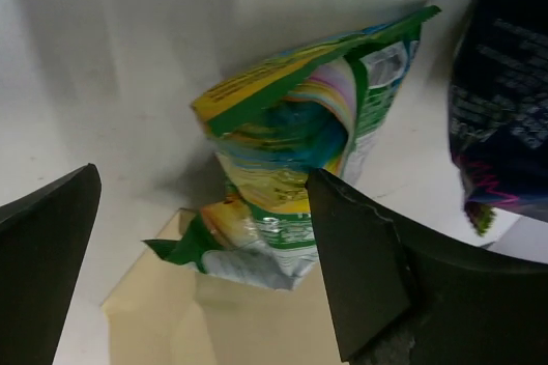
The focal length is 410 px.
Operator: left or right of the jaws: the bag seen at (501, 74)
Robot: Right
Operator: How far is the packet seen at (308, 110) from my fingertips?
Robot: 4.4 centimetres
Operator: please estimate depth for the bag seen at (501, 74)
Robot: 17.3 centimetres
